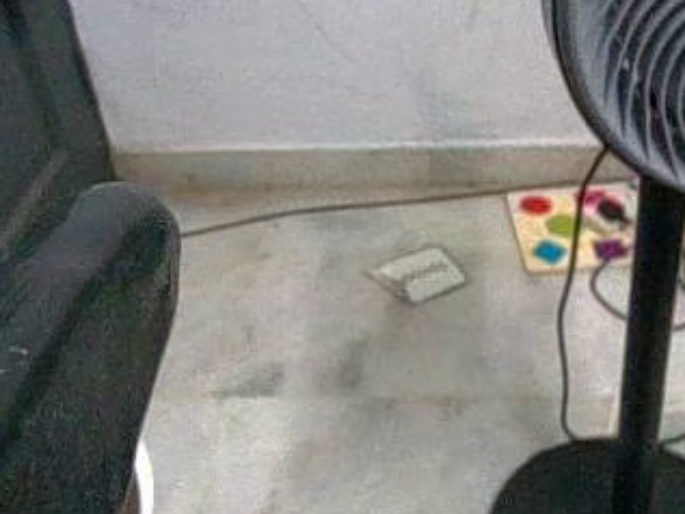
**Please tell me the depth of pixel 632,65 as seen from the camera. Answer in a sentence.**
Pixel 632,65 lies at roughly 48cm from the camera.

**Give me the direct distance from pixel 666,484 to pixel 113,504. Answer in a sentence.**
The distance separating pixel 666,484 and pixel 113,504 is roughly 99cm.

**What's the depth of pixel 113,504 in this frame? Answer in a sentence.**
Pixel 113,504 has a depth from the camera of 9cm.

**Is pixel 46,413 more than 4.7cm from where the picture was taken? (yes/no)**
Yes.

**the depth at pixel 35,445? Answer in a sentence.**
Relative to the camera, pixel 35,445 sits at a depth of 7cm.

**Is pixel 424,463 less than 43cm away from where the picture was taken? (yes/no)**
No.

